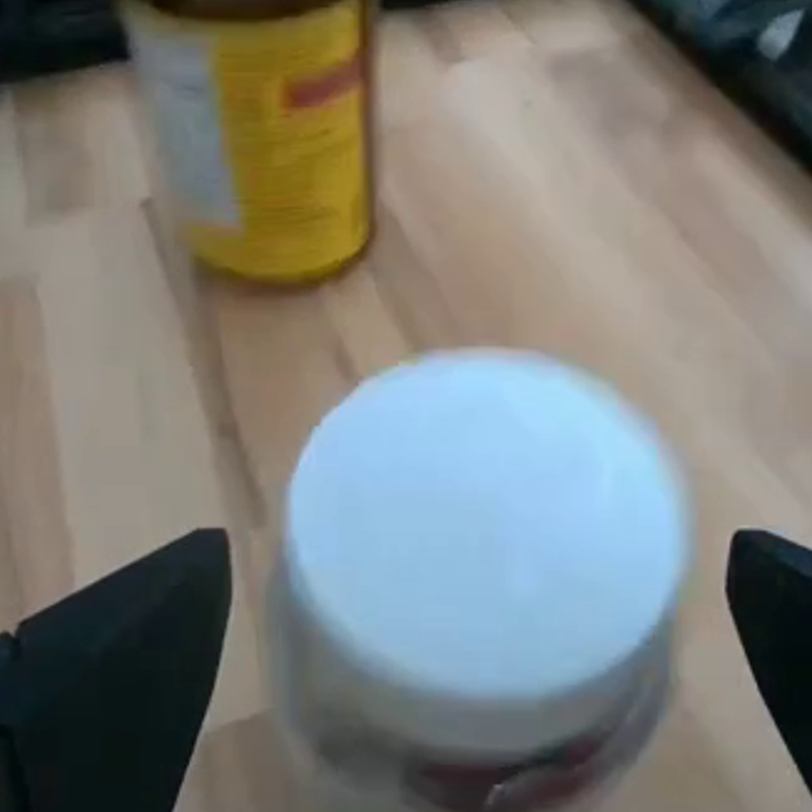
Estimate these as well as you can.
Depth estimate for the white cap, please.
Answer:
101 millimetres
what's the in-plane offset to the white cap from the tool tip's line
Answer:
left 1 millimetre and up 10 millimetres
